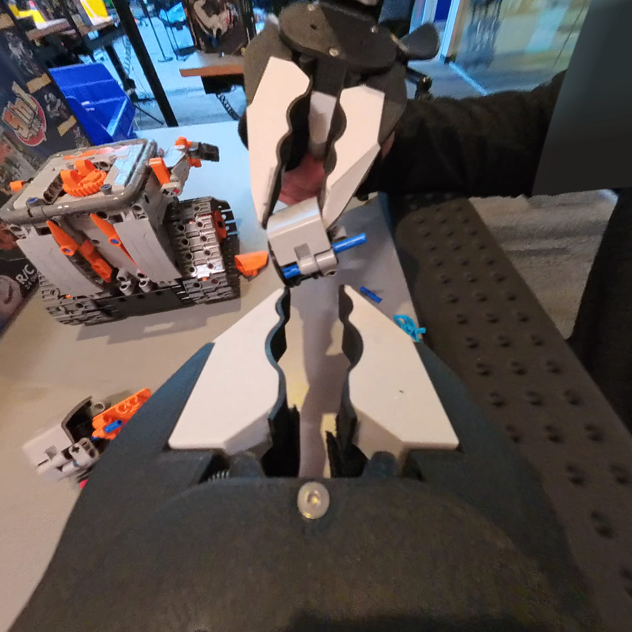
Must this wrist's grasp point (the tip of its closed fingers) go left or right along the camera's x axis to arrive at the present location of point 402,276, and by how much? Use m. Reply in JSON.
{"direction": "right", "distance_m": 0.088}

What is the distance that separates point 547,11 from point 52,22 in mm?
4602

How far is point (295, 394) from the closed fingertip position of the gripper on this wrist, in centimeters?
9.6

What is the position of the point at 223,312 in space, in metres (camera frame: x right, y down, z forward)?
(-0.090, -0.004, 0.258)

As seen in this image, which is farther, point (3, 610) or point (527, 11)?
point (527, 11)

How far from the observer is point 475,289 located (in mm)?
229

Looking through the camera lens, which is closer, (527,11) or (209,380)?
(209,380)

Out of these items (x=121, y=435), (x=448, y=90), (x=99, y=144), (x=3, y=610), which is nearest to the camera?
(x=121, y=435)

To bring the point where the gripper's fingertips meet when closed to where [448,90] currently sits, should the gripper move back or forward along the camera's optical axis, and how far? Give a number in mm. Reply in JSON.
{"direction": "forward", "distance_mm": 2579}

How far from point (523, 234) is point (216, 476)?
1823 millimetres

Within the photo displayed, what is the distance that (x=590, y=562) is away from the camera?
0.13 meters

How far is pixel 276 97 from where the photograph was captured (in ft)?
0.46

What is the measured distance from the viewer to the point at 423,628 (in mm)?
36

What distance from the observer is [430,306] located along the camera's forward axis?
0.740 ft

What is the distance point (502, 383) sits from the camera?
0.594 ft

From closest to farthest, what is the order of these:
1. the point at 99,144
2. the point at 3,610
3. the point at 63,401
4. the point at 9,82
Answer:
the point at 3,610 < the point at 63,401 < the point at 9,82 < the point at 99,144

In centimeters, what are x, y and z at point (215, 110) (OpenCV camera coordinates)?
(-106.0, -216.3, 278.5)

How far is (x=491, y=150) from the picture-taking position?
28.1 cm

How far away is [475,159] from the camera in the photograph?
0.28 m

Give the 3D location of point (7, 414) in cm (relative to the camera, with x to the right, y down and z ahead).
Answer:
(-24.6, 7.8, 21.1)

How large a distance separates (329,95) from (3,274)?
35.0 centimetres

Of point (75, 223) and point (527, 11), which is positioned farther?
point (527, 11)

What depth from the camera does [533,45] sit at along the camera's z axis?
3.02m

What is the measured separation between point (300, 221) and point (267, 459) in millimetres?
156

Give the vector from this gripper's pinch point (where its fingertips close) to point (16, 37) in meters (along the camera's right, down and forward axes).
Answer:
(-0.327, -0.289, 0.138)

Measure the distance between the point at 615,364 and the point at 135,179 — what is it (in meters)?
0.39

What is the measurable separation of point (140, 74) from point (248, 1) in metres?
2.84
